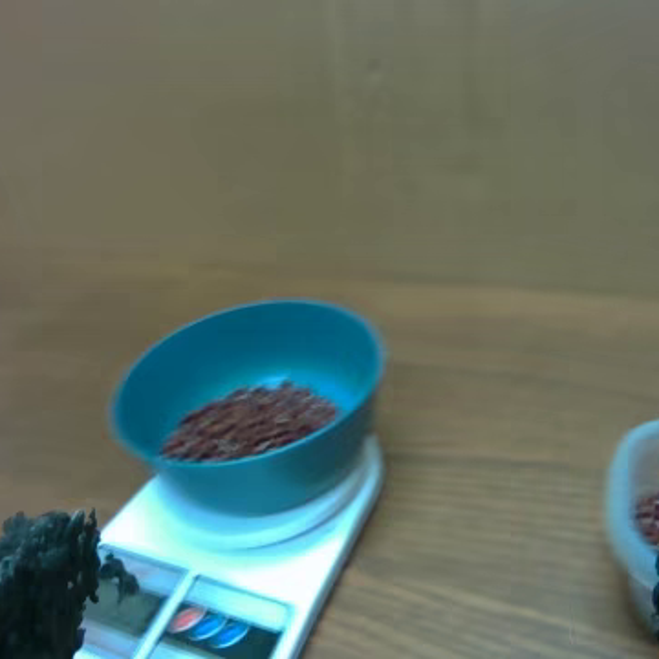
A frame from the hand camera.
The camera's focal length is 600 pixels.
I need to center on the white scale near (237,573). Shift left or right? left
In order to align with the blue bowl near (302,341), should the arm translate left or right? left
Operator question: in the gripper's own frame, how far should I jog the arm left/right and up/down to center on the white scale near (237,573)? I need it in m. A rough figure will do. 0.09 metres to the left and 0.20 metres down
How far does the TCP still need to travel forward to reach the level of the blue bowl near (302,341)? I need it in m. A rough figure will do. approximately 0.32 metres
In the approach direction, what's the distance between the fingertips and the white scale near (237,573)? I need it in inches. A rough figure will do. approximately 7 inches
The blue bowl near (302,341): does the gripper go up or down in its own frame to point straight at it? down
